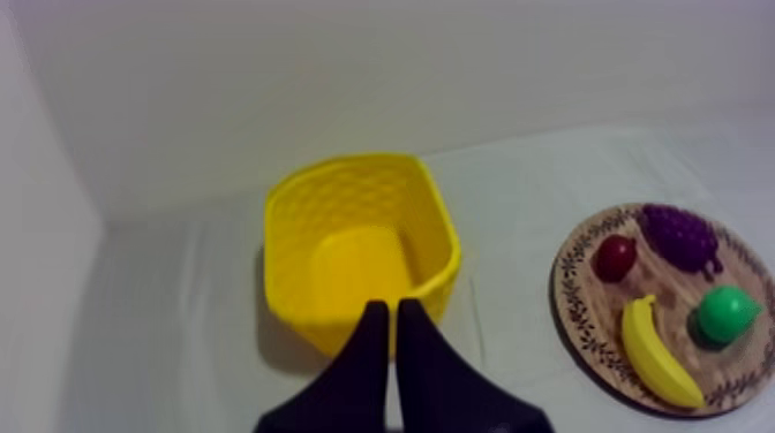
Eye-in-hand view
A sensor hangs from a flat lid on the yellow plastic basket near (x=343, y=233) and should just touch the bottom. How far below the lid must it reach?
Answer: 116 millimeters
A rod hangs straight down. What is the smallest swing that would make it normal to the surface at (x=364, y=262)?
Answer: 2°
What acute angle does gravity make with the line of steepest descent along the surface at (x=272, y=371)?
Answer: 90°
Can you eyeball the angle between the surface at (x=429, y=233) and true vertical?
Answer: 10°
